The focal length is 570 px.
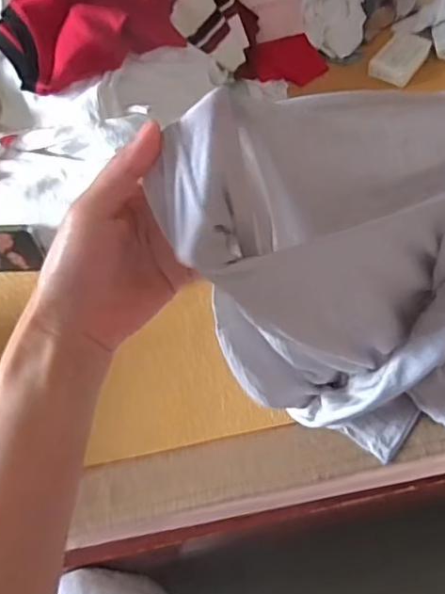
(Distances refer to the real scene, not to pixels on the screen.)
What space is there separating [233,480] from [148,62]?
19.90 inches

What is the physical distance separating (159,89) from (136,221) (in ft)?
1.503

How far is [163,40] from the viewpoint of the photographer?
28.69 inches

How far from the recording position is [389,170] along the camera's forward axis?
33.2 centimetres

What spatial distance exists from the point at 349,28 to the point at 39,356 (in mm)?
789

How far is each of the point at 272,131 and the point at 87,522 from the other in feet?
1.459

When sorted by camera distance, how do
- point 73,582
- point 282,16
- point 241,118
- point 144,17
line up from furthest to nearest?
point 282,16 → point 144,17 → point 73,582 → point 241,118

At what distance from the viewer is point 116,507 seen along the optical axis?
59.8cm

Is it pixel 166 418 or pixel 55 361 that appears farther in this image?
pixel 166 418

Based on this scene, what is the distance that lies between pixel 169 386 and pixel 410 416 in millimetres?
262

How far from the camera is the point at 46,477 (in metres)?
0.292

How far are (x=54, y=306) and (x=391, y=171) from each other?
0.205 metres

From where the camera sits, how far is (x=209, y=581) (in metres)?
0.911

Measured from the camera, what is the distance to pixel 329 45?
865mm

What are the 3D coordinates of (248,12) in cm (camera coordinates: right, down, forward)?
(4.0, -43.5, 82.9)

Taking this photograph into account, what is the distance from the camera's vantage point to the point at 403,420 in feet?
1.921

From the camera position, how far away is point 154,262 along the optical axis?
0.325 meters

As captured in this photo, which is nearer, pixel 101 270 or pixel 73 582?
pixel 101 270

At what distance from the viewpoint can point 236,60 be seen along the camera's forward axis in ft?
2.651

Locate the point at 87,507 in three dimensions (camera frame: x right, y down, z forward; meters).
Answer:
(-0.125, 0.199, 0.599)

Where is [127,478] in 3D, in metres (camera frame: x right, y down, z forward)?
(-0.090, 0.177, 0.609)

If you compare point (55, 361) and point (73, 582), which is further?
point (73, 582)

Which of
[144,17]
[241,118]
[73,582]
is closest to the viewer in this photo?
[241,118]
